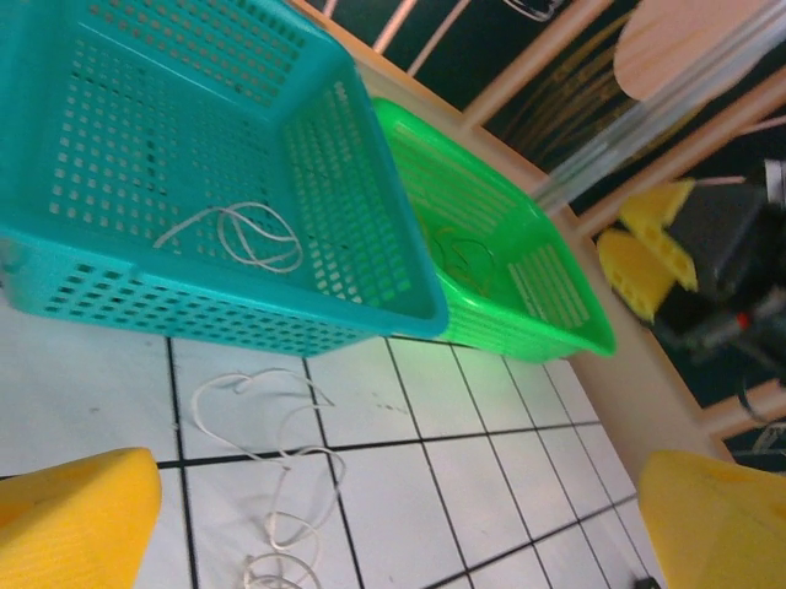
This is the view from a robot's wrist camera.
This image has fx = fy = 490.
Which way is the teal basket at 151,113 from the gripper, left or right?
left
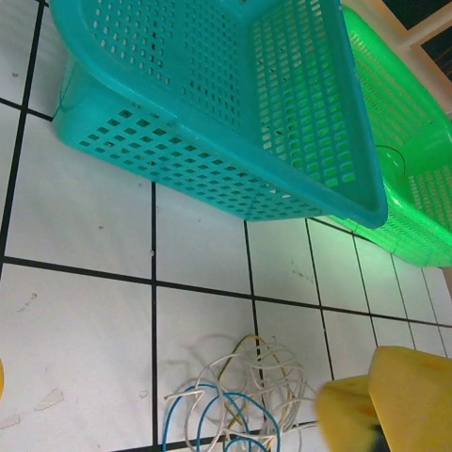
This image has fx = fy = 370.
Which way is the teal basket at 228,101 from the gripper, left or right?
right
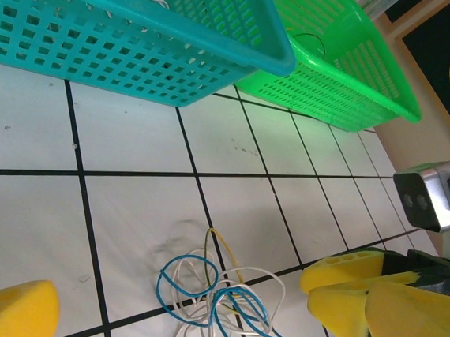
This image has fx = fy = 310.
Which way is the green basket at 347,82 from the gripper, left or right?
right
